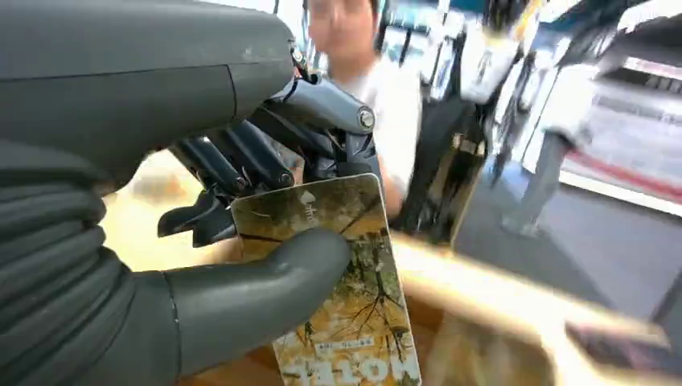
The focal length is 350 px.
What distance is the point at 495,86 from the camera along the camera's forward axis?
178.9 centimetres

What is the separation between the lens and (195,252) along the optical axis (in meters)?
0.41

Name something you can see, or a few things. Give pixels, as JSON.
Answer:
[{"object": "card", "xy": [338, 297]}]

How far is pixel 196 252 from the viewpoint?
16.31 inches

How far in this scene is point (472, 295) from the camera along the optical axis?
0.49 meters

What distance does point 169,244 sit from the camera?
0.41 m
